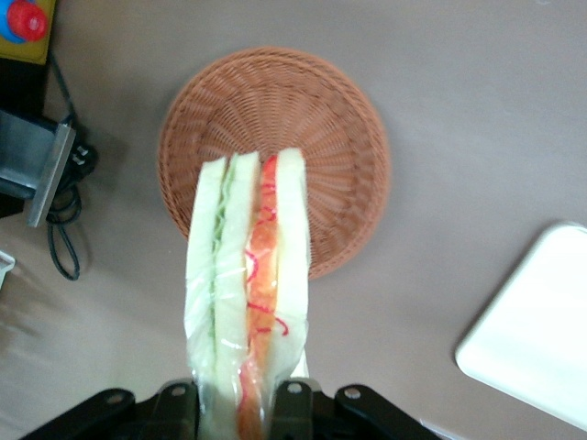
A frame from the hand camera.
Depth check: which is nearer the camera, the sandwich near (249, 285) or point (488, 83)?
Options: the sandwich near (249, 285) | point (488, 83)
the sandwich near (249, 285)
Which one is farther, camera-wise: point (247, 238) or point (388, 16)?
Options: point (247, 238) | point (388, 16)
point (388, 16)
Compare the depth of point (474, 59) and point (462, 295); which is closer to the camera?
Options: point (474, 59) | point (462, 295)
point (474, 59)
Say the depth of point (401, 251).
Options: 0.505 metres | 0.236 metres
0.505 metres
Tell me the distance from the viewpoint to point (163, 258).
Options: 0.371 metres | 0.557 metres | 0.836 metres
0.557 metres
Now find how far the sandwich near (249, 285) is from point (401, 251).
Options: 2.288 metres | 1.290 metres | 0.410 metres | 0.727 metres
0.410 metres
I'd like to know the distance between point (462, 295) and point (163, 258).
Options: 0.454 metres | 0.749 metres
0.454 metres
